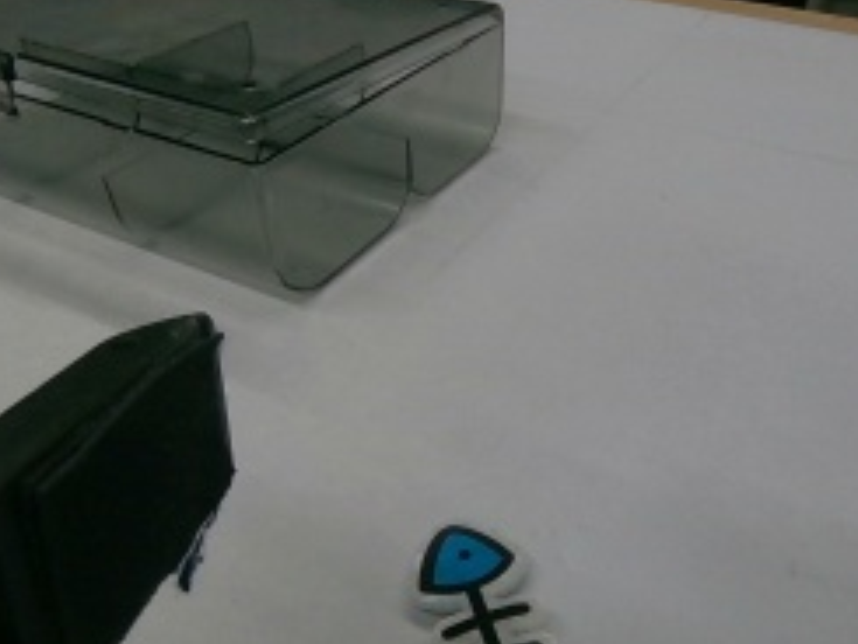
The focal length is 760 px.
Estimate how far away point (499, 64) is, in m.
0.263
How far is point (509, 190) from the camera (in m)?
0.257
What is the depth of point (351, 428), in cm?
17.2
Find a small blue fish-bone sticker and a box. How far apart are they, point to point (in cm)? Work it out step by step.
Small blue fish-bone sticker: at (467, 558), depth ≈ 14.1 cm
Box: at (218, 106), depth ≈ 17.7 cm
Offset across the image ≈ 11.2 cm
Depth offset = 17.7 − 14.1 = 3.6 cm
Total distance = √(offset across the image² + depth offset²) = √(11.2² + 3.6²) = 11.8 cm
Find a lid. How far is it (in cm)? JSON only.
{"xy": [330, 33], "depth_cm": 29.3}
